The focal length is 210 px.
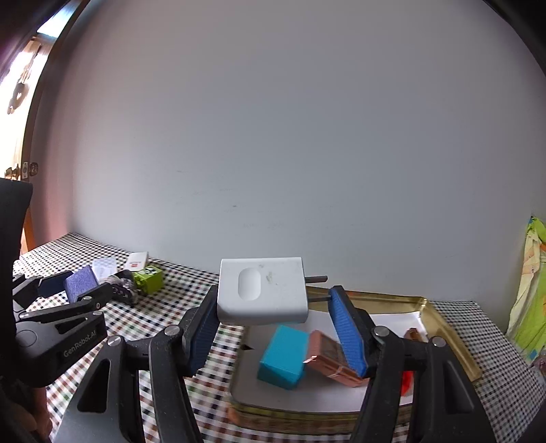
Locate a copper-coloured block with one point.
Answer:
[331, 358]

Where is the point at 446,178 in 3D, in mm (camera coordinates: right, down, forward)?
(328, -107, 290)

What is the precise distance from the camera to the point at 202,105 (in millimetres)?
309

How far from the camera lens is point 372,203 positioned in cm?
32.6

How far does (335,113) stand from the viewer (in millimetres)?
290

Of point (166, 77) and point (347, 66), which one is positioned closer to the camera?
point (347, 66)

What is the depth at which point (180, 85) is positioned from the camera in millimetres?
299

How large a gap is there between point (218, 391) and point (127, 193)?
42.2cm

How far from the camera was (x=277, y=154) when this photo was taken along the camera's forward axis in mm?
323

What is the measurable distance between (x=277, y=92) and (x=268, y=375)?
388 mm

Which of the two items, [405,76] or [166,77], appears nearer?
[405,76]

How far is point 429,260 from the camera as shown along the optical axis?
0.34m

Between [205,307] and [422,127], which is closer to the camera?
[205,307]

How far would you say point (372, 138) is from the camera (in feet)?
0.97

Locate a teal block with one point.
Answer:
(283,358)

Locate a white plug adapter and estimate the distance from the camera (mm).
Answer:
(263, 293), 103 mm

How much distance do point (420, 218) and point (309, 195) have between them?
0.22 metres

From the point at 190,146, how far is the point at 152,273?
0.23 metres

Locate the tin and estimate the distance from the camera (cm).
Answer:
(444, 327), 20.9 cm

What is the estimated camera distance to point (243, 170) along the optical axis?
33.7 cm

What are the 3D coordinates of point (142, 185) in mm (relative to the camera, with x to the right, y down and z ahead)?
(-273, -102, 365)
